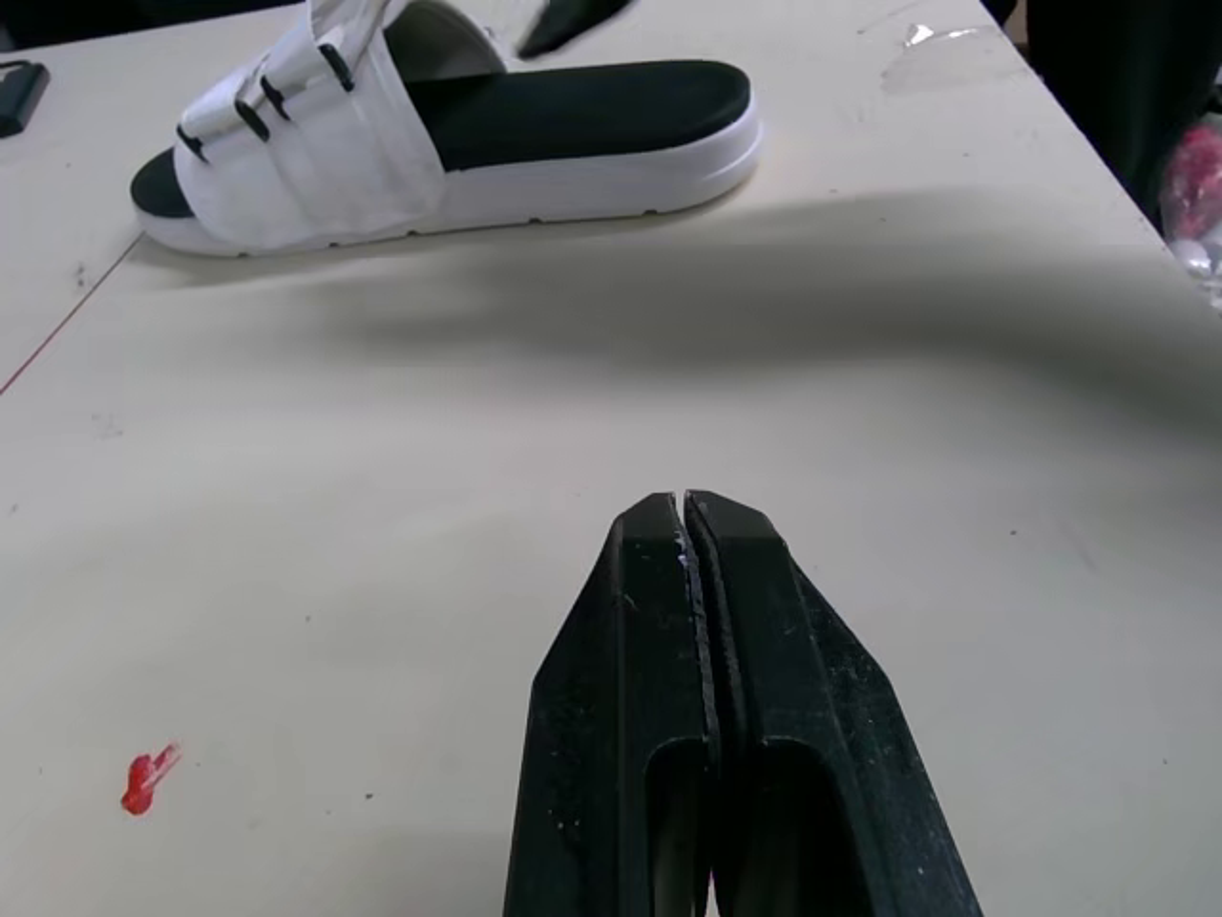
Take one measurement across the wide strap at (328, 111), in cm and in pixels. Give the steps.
True span ≈ 7.2 cm
Opposite edges: (273, 46), (417, 217)
Span in pixels = sqrt((417 - 273)^2 + (217 - 46)^2) = 224 px
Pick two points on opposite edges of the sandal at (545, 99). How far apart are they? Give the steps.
True span ≈ 21.1 cm
Opposite edges: (178, 139), (747, 78)
Span in pixels = sqrt((747 - 178)^2 + (139 - 78)^2) = 572 px
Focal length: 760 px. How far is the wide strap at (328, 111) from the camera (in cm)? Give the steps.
Depth = focal length * true span / span in pixels = 760 * 7.2 / 224 = 24.4 cm
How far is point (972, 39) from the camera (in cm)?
32.8
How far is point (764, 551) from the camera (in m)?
0.075
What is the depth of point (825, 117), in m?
0.296
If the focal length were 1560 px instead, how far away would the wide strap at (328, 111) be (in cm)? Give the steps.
Depth = focal length * true span / span in pixels = 1560 * 7.2 / 224 = 50.1 cm
